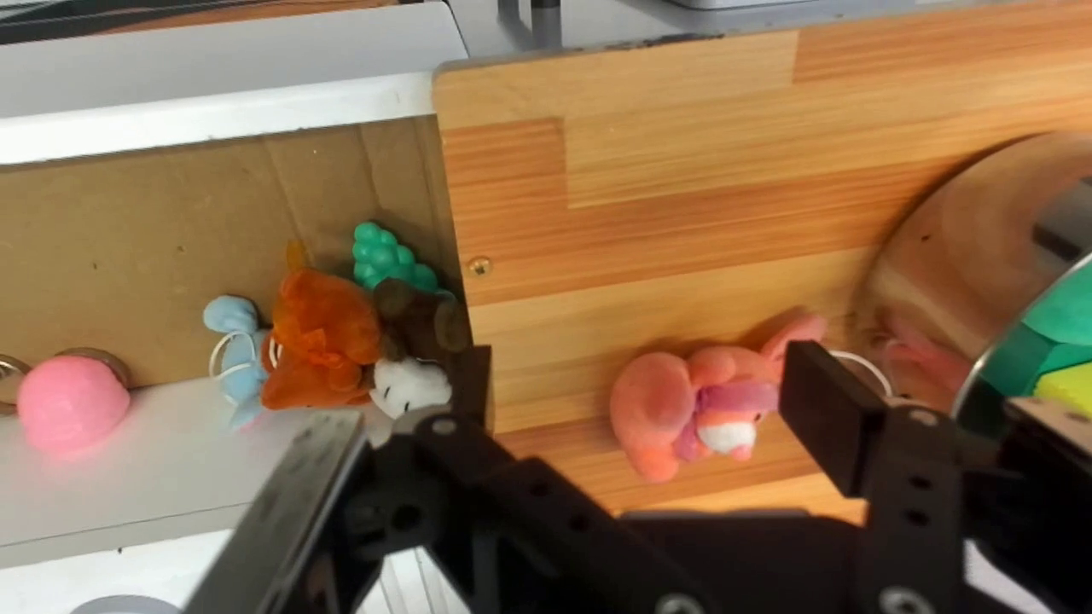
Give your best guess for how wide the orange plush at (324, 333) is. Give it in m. roughly 0.046 m
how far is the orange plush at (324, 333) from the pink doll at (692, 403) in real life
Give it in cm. I'd say 14.7 cm.
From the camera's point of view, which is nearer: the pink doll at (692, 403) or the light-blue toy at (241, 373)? Going with the pink doll.
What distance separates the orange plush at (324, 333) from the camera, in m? It's 0.253 m away.
